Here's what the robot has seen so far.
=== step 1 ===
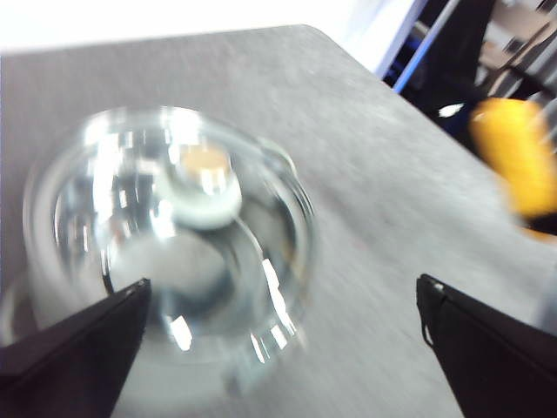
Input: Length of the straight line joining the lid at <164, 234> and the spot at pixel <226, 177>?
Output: ~11.6 centimeters.
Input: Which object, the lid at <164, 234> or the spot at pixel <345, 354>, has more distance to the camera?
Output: The spot at pixel <345, 354>.
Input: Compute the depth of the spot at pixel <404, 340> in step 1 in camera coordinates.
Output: ~49.9 centimeters.
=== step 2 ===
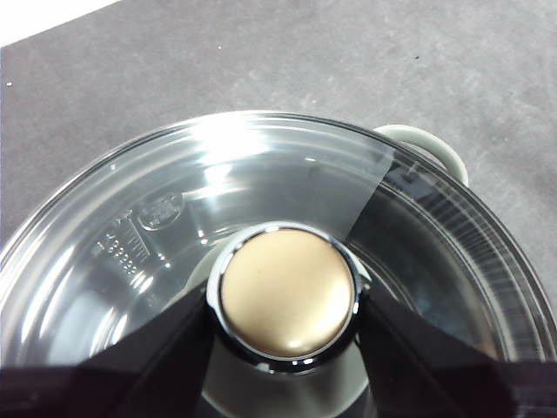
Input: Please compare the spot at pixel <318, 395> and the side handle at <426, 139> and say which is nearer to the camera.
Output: The spot at pixel <318, 395>.
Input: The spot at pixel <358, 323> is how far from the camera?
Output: ~11.3 centimeters.
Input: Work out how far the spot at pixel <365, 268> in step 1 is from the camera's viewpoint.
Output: ~55.6 centimeters.
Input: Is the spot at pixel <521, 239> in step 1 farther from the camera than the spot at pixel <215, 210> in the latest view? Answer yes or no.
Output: Yes.
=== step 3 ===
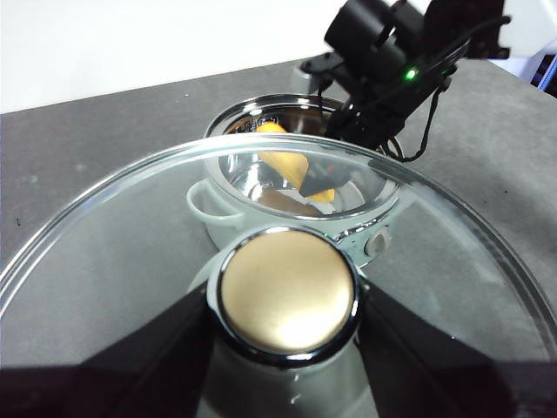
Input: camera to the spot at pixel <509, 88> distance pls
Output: ~89.4 centimeters.
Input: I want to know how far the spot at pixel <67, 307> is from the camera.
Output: ~42.4 centimeters.
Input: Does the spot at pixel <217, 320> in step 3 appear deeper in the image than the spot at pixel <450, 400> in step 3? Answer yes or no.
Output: Yes.
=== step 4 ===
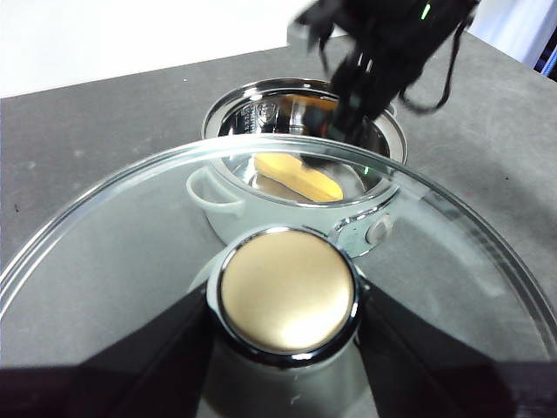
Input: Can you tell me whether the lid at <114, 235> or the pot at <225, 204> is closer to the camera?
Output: The pot.
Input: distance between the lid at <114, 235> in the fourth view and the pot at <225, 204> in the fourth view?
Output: ~18.8 centimeters.
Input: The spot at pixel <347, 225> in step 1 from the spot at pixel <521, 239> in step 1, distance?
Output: ~36.3 centimeters.
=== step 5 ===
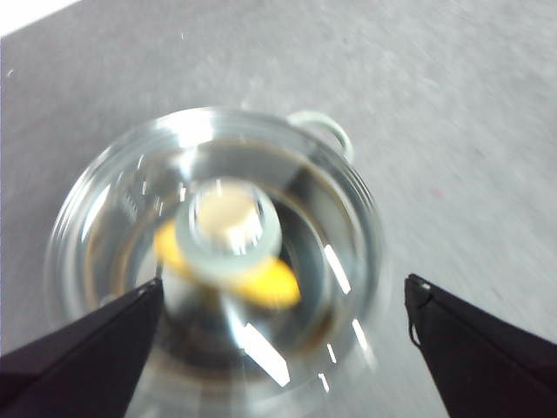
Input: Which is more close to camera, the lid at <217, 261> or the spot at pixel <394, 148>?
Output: The lid at <217, 261>.
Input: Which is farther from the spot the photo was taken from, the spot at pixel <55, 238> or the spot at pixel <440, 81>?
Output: The spot at pixel <440, 81>.
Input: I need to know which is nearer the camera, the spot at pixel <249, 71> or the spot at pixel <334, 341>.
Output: The spot at pixel <334, 341>.
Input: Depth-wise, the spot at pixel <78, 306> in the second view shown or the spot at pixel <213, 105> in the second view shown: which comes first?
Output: The spot at pixel <78, 306> in the second view shown.
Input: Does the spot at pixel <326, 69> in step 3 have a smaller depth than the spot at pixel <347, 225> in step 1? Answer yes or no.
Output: Yes.
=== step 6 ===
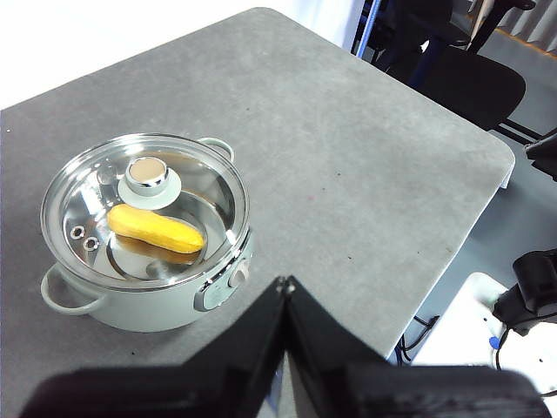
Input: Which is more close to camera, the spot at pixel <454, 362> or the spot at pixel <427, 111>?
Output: The spot at pixel <454, 362>.
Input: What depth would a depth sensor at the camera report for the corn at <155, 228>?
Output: ~50.0 centimeters.
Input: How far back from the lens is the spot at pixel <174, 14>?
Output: ~91.1 centimeters.
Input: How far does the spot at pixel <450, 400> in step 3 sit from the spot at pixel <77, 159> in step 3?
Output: ~66.9 centimeters.
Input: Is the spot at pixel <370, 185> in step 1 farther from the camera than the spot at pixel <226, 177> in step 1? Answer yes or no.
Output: Yes.
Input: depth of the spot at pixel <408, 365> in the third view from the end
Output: ~8.5 centimeters.
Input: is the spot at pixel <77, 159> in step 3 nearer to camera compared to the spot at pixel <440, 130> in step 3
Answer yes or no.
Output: Yes.
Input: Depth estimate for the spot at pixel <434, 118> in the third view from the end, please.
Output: ~74.6 centimeters.
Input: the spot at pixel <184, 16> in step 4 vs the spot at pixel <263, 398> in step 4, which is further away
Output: The spot at pixel <184, 16> in step 4.
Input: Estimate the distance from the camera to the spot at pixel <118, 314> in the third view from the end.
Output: ~43.0 centimeters.
